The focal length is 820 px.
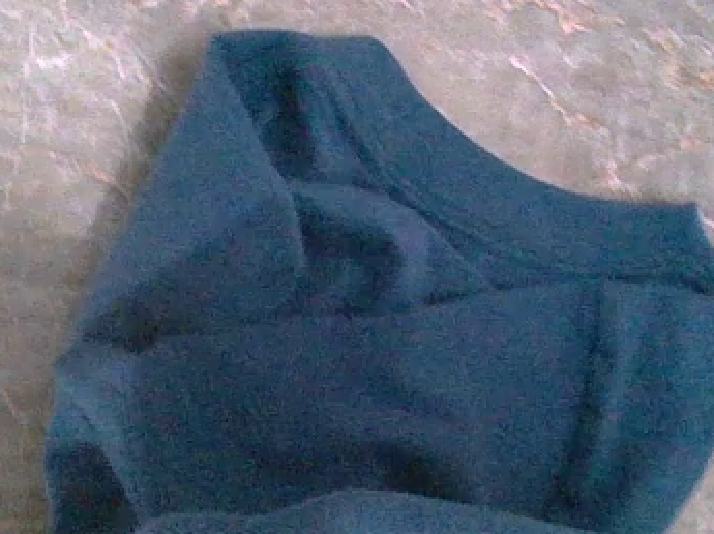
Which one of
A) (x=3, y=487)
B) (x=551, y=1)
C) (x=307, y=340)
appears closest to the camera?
(x=3, y=487)

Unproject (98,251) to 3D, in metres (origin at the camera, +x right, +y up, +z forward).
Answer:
(-0.061, 0.004, 0.190)

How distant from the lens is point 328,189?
212mm

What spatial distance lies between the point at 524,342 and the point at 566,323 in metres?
0.019

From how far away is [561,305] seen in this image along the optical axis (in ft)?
0.883

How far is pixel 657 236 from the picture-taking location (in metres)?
0.286

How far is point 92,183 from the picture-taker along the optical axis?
186mm

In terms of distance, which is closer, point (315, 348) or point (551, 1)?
point (315, 348)

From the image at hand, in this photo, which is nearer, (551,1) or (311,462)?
(311,462)

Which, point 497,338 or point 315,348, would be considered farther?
point 497,338

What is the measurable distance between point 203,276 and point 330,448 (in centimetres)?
6.2

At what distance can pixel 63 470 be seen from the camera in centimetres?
18.6

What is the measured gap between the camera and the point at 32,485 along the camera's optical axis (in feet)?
0.628

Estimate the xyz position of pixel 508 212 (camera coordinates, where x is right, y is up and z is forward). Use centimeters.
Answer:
(4.5, 1.6, 25.0)

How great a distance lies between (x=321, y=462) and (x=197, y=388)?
0.044 m

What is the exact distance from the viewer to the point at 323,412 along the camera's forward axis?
0.219m

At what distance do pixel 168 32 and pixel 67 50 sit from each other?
0.024 metres

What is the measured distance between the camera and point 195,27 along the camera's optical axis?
0.630ft

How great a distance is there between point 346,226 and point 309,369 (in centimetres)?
3.9

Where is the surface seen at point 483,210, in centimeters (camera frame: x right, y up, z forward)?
(3.7, 1.7, 24.4)

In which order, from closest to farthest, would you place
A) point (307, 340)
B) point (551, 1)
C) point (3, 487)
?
1. point (3, 487)
2. point (307, 340)
3. point (551, 1)

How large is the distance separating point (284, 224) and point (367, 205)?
26mm

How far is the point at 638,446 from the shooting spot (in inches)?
11.67
